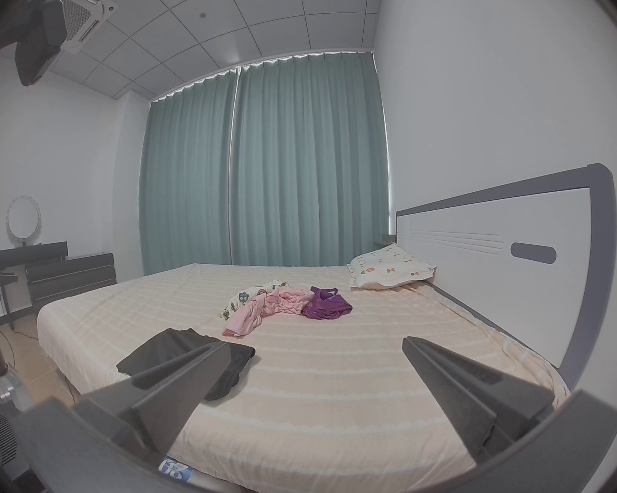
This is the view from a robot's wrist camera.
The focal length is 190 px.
closest between the point at x=200, y=117 and the point at x=397, y=370: The point at x=397, y=370.
depth reading for the point at x=278, y=98: 6.0 feet.
estimated depth of the point at x=367, y=417: 0.8 feet.
deeper object, the point at x=242, y=288 vs the point at x=316, y=183: The point at x=316, y=183.
the point at x=367, y=417 to the point at x=248, y=226 straight line: 6.5 feet.
camera range to the point at x=248, y=226: 6.6 feet.
